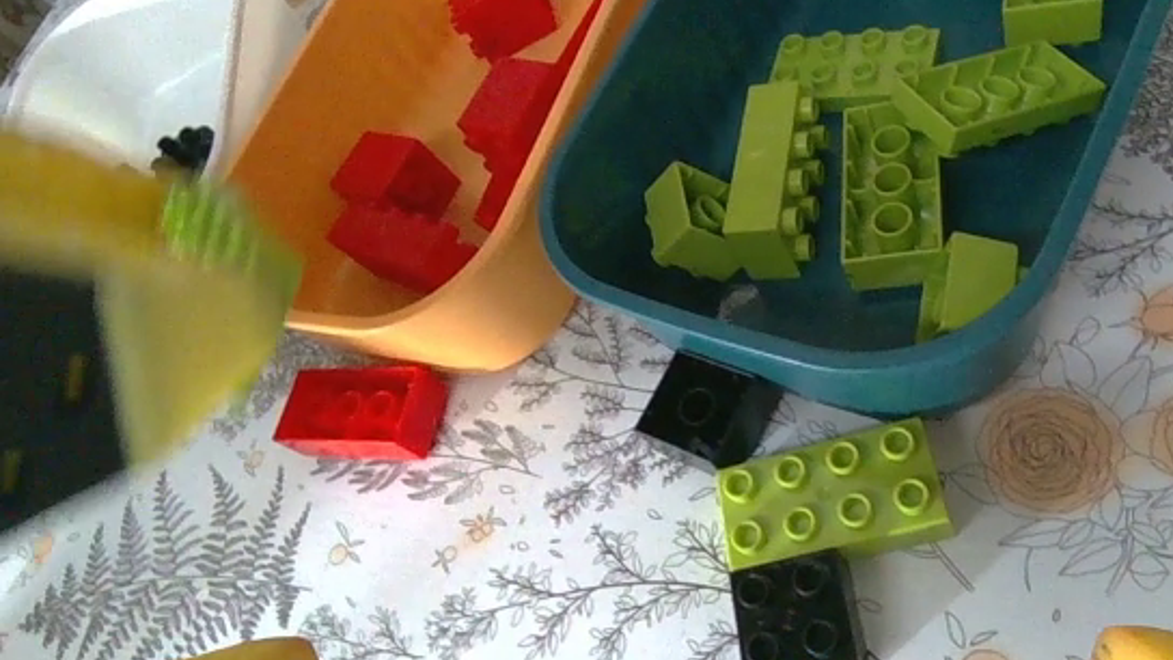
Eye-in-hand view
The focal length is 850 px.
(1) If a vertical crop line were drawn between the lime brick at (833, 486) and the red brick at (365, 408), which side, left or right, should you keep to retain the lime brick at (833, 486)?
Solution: Right.
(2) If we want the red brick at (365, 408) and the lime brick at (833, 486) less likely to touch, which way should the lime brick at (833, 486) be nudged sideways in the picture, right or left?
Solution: Right.
